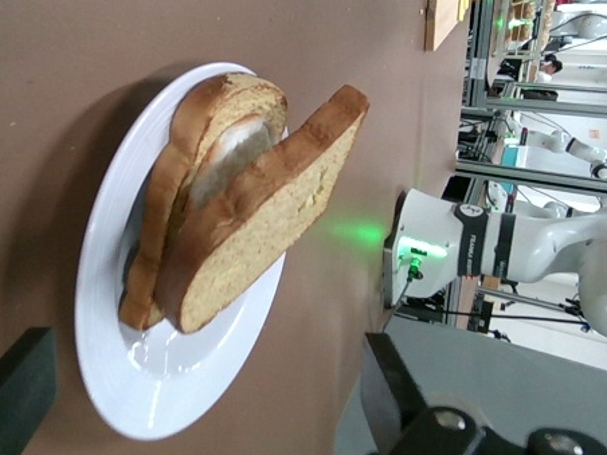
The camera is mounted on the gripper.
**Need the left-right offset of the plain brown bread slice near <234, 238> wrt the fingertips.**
right 6 mm

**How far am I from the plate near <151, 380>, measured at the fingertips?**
approximately 143 mm

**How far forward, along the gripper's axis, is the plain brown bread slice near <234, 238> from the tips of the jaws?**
approximately 82 mm

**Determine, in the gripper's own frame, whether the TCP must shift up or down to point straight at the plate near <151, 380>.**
down

